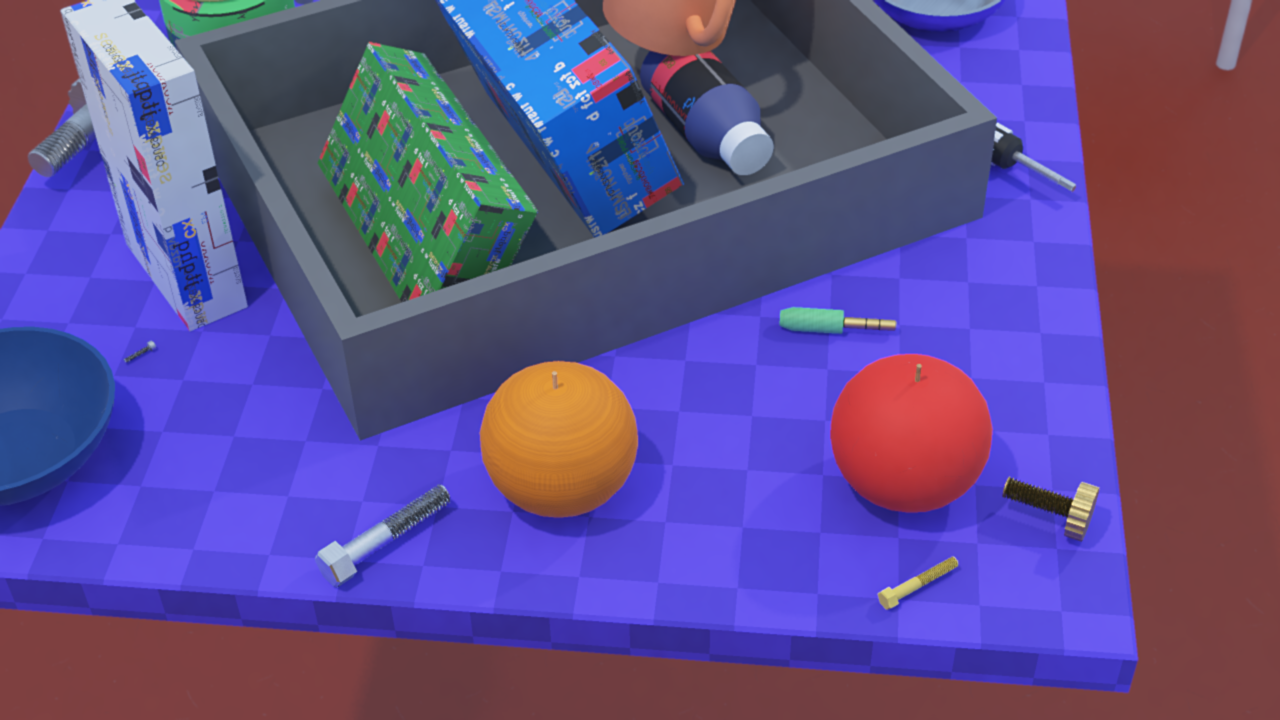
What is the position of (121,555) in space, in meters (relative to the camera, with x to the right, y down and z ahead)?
(-0.263, 0.099, 0.930)

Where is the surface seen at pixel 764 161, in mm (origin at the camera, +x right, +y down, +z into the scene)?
(76, -121, 1121)

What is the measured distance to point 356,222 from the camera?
1.08 metres

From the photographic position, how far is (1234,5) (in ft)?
8.90

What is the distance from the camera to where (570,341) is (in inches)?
39.76

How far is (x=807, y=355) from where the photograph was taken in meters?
1.02

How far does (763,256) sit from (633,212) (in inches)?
3.79

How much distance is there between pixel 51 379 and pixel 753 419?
0.38 meters

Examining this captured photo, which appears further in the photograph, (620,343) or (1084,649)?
(620,343)

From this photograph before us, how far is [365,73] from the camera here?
1082 mm

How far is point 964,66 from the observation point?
121.9 centimetres

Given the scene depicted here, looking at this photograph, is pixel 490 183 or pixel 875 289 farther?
pixel 875 289

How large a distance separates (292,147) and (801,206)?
34.4cm

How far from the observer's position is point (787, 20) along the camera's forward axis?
1.23 m

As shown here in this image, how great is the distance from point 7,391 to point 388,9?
34.6cm

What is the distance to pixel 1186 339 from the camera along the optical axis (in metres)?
2.37

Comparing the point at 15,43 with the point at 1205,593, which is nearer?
the point at 1205,593

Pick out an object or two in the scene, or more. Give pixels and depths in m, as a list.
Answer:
- box [157, 157]: 0.963 m
